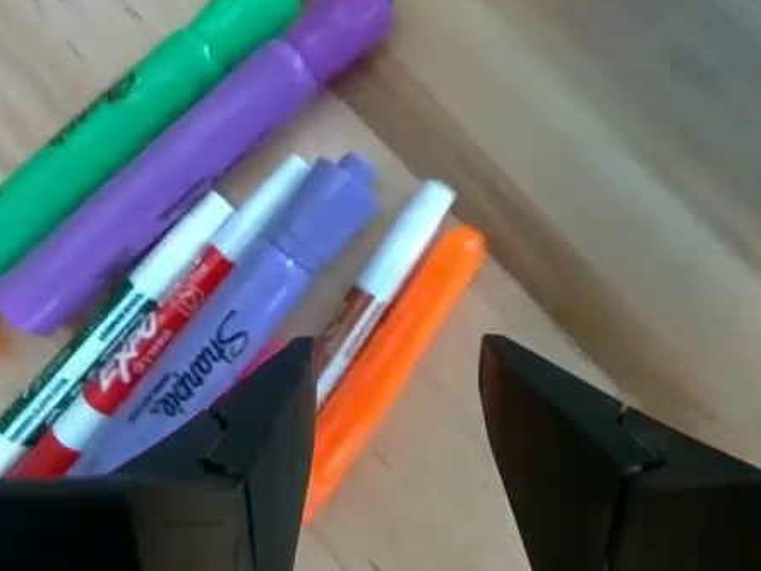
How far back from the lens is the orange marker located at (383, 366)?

13.4 cm

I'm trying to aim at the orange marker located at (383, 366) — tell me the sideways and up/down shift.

0.4 cm left and 1.5 cm down

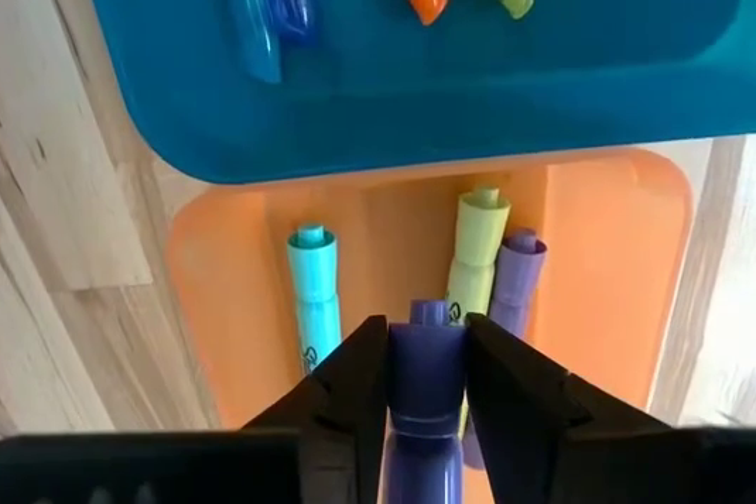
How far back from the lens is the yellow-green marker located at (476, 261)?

17.2 cm

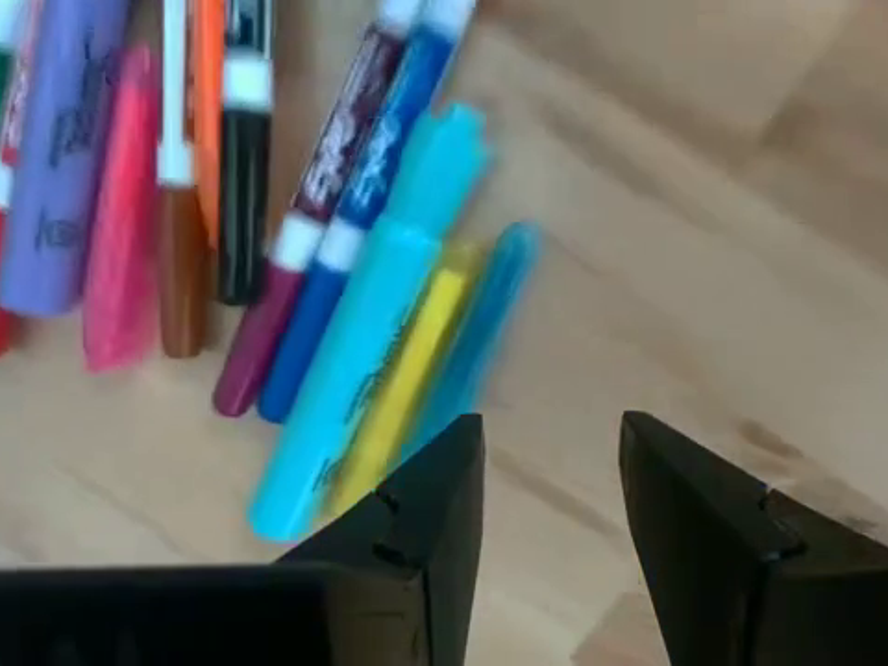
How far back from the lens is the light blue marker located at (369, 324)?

15.2 cm

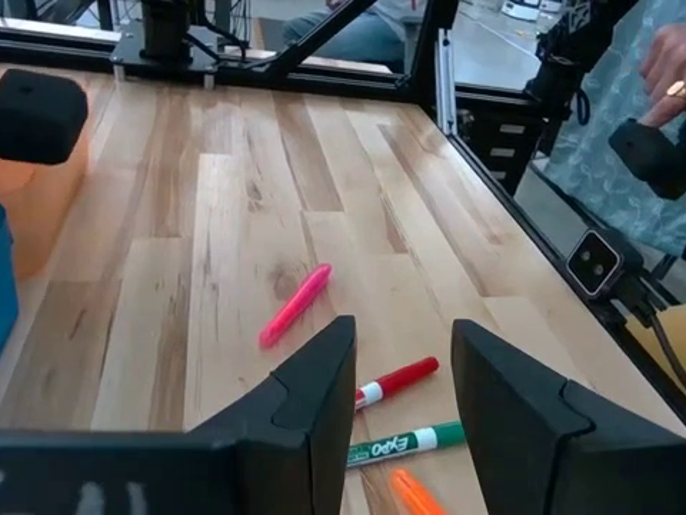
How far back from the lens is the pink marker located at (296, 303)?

31.9 cm

